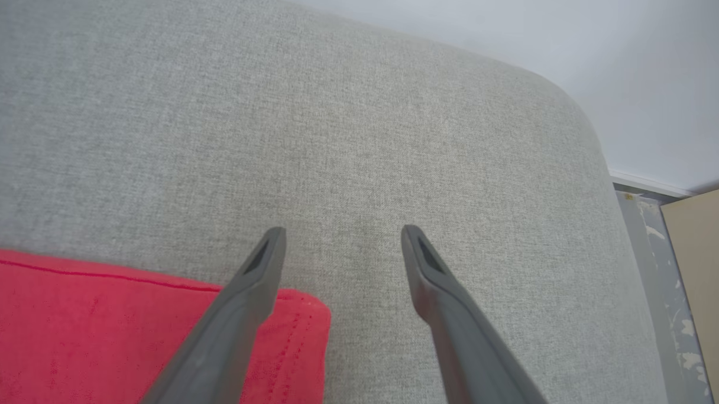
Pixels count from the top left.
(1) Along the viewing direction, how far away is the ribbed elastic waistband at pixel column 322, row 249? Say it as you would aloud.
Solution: not in this picture
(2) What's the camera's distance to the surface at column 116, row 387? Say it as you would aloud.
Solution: nine centimetres
